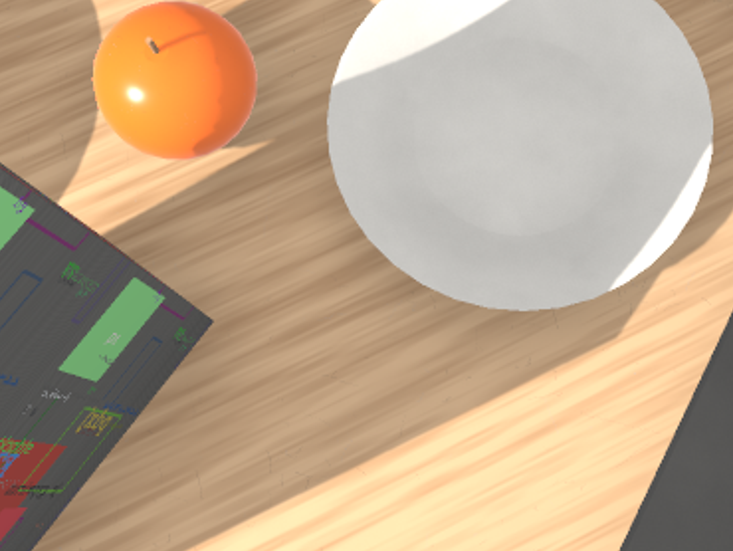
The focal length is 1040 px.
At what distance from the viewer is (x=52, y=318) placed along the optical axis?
1.021ft

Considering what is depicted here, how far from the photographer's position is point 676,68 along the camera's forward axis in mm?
430

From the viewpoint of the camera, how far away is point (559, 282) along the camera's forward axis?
1.369 feet

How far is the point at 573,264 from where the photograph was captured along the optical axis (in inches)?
16.62

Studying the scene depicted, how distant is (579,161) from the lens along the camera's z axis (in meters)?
0.44

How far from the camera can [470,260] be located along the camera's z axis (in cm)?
42.7

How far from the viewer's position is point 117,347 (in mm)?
370

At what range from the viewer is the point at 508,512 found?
418 mm
